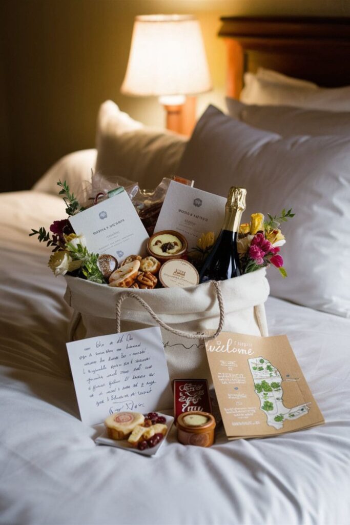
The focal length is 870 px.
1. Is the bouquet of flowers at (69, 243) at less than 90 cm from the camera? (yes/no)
no
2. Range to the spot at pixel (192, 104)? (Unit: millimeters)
about 3074 mm
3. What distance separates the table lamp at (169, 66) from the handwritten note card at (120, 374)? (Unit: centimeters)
about 165.1 cm
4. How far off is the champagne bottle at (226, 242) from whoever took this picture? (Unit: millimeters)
about 1424 mm
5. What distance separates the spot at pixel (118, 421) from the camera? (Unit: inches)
about 51.5 in
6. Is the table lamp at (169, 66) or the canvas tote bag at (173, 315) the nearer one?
the canvas tote bag
